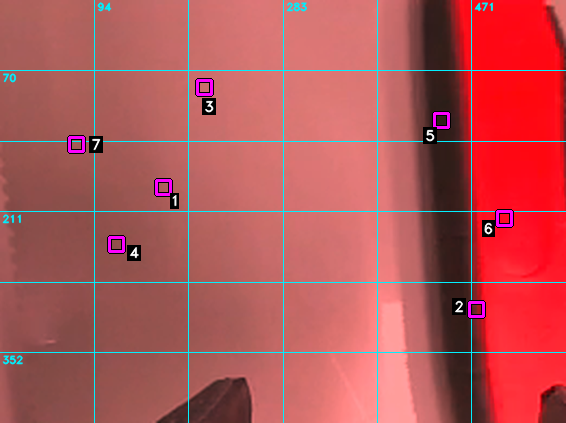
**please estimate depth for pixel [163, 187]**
approx. 17.2cm

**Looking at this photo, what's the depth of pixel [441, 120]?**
approx. 19.2cm

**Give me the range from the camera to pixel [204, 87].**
approx. 17.7cm

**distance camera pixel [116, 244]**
approx. 16.8cm

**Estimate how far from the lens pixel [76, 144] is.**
approx. 16.6cm

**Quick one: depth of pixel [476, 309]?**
approx. 18.7cm

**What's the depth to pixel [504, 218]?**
approx. 18.8cm

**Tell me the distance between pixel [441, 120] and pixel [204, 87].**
approx. 5.4cm

